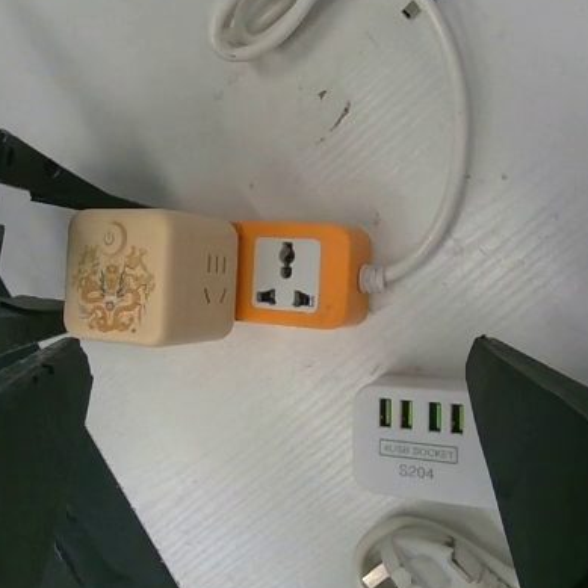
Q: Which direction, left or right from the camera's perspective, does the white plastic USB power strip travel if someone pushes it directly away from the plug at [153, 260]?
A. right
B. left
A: A
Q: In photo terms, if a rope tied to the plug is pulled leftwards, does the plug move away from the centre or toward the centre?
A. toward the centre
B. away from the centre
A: B
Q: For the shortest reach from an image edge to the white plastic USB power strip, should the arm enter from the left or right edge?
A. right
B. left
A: A
